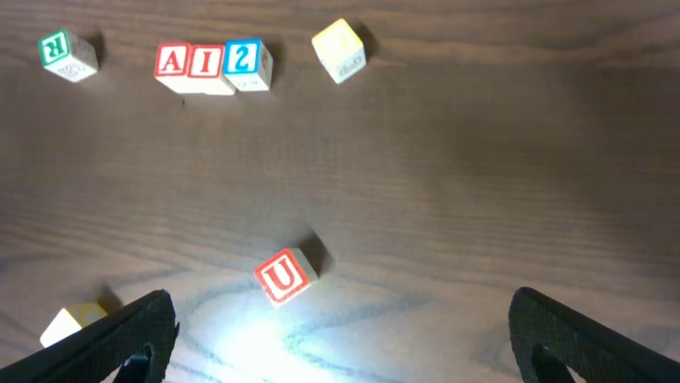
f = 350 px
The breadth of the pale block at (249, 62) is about 39 mm.
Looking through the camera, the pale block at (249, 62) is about 269 mm away.
